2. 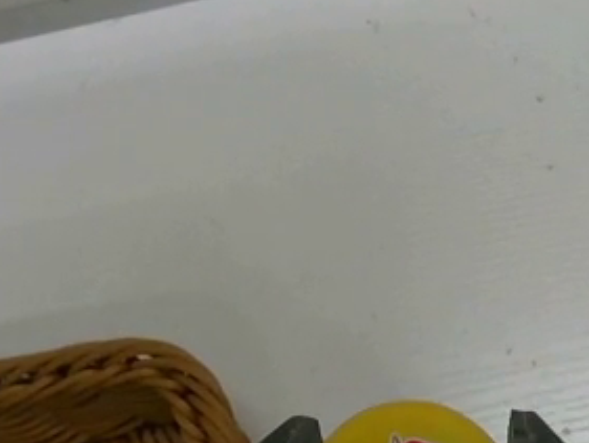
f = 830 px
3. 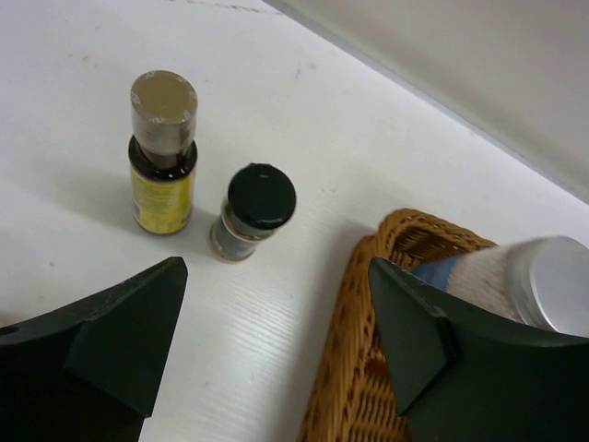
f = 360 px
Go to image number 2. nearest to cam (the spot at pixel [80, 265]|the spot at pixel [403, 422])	The spot at pixel [403, 422]
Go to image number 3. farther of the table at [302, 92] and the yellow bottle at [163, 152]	The table
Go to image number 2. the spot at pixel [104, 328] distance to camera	13.9 in
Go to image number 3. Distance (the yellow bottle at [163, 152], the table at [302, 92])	9.4 in
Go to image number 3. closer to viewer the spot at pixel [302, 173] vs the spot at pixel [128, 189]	The spot at pixel [128, 189]
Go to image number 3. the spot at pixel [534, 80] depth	15.8 in
